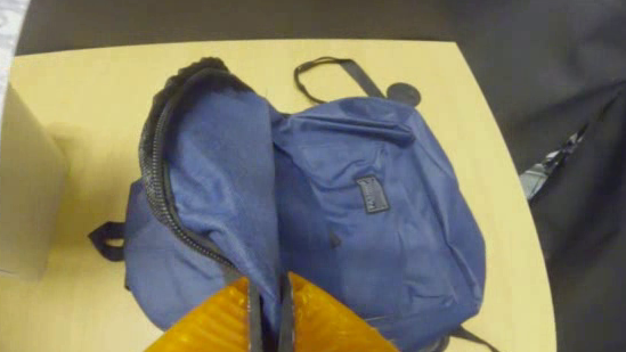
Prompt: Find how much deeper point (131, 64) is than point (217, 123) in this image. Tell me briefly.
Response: My estimate is 356 mm.

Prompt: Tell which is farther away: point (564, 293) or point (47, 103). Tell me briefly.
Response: Point (564, 293), by depth.

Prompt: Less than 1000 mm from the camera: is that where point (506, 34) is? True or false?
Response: true

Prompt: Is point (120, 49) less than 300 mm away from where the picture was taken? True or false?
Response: false

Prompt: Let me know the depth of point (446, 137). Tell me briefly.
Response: Maybe 468 mm.

